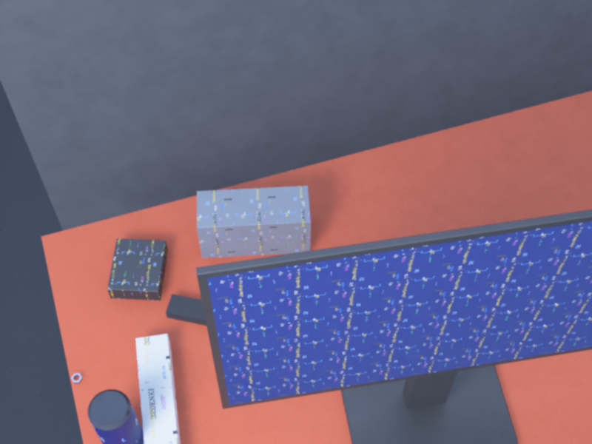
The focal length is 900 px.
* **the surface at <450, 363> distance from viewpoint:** 109.1 centimeters.
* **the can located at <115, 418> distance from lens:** 109.8 centimeters.
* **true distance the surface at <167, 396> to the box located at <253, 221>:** 27.4 centimeters.
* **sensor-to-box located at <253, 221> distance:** 130.3 centimeters.
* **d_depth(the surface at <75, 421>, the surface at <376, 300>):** 114.9 centimeters.
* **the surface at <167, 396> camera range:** 121.5 centimeters.
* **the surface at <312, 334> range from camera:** 95.5 centimeters.
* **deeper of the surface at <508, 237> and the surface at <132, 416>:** The surface at <132, 416>.
